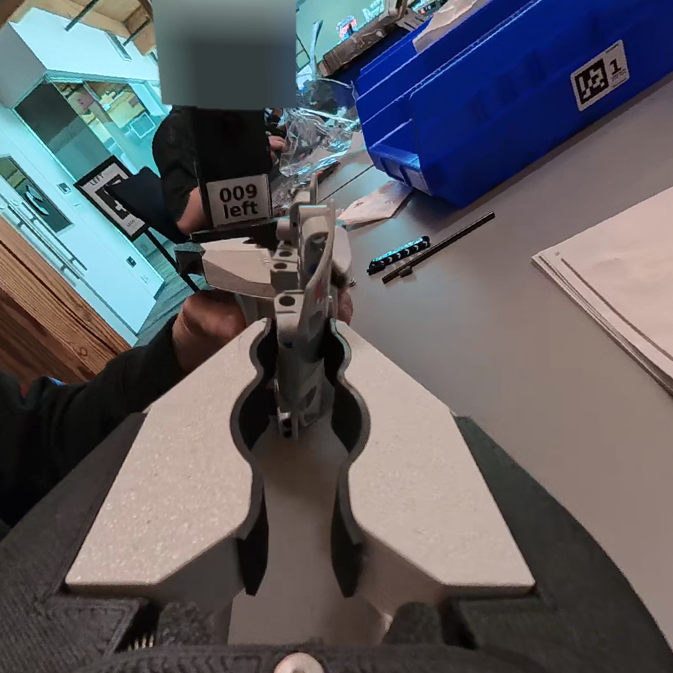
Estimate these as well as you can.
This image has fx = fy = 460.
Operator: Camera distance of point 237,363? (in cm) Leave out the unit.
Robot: 10.8
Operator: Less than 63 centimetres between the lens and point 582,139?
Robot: yes
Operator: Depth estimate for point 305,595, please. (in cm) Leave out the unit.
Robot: 18.4
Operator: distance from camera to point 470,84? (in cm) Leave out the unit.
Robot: 35.9
